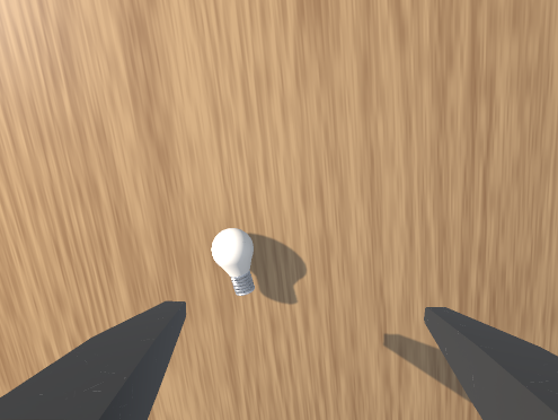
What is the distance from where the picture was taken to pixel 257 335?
8.96 inches

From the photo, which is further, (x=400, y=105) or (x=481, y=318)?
(x=481, y=318)

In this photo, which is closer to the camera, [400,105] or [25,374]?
[400,105]

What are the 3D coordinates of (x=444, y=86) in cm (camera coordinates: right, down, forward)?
(8.9, -6.7, 19.6)

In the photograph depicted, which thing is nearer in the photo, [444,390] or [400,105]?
[400,105]

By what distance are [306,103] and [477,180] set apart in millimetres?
108

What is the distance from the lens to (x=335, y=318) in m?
0.226

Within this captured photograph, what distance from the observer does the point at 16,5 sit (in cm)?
18.0

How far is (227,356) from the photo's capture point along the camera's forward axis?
0.756ft

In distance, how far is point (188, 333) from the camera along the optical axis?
0.741 feet

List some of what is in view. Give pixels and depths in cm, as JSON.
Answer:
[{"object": "bulb", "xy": [235, 257], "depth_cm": 19.1}]

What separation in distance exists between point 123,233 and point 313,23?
0.513ft

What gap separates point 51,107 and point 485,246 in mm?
259

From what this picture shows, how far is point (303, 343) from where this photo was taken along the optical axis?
23.0 centimetres

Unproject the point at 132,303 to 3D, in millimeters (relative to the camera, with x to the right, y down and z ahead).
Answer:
(-90, 57, 220)

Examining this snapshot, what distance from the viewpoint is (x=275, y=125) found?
19.8 centimetres

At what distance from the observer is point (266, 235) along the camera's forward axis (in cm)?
21.2

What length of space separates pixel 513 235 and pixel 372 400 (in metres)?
0.138
